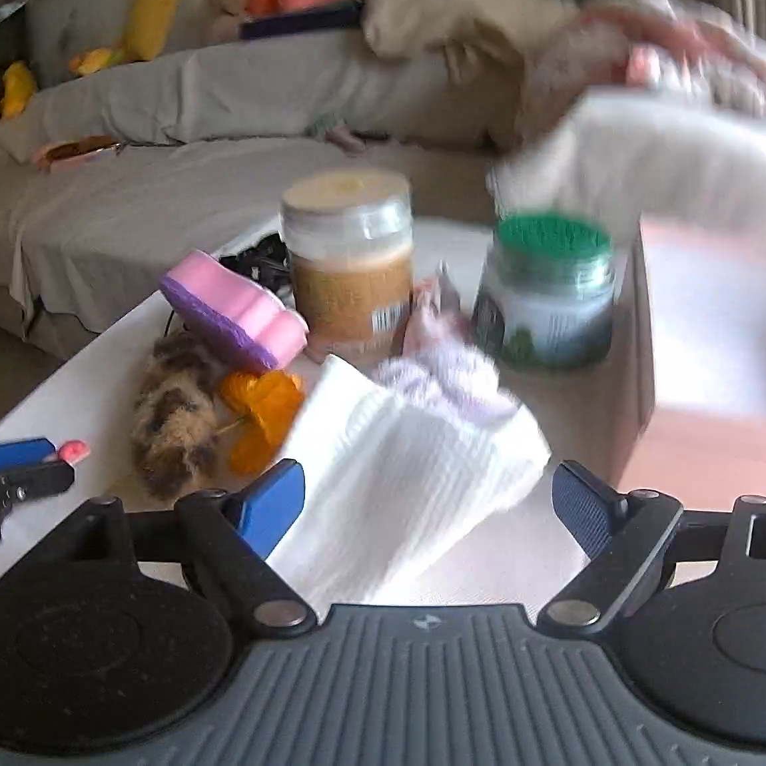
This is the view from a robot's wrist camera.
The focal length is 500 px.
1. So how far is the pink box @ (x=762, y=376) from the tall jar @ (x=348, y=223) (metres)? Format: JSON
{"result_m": 0.28}
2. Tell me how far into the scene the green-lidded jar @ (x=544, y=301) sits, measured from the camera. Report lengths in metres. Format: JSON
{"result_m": 0.25}
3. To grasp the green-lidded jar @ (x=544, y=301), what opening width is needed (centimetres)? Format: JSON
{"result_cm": 7}
